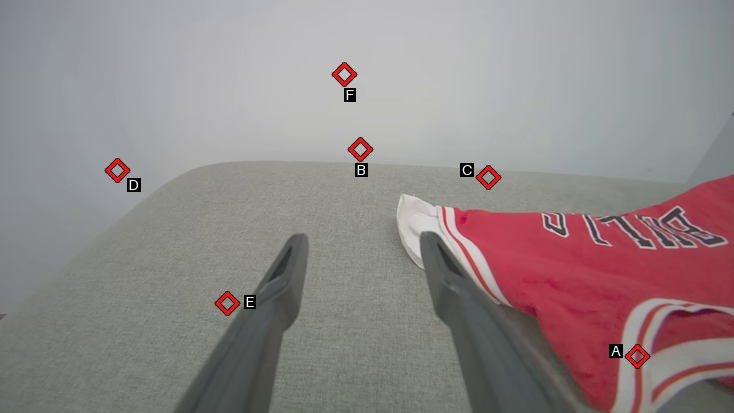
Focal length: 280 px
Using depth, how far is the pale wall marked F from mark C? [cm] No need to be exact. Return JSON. {"result_cm": 31}
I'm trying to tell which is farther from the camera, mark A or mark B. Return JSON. {"result": "mark B"}
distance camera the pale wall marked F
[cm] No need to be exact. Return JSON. {"result_cm": 51}
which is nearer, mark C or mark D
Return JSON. {"result": "mark C"}
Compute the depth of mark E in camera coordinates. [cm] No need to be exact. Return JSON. {"result_cm": 22}
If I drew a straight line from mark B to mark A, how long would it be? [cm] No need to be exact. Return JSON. {"result_cm": 50}
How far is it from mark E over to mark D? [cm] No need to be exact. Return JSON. {"result_cm": 63}
